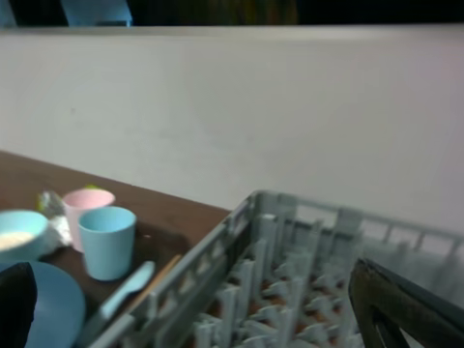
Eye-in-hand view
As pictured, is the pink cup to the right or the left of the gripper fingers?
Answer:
left
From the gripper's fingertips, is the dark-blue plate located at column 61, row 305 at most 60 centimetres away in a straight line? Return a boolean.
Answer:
true
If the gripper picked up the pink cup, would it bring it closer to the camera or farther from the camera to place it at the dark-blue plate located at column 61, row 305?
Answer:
closer
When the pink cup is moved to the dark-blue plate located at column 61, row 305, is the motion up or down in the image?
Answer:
down
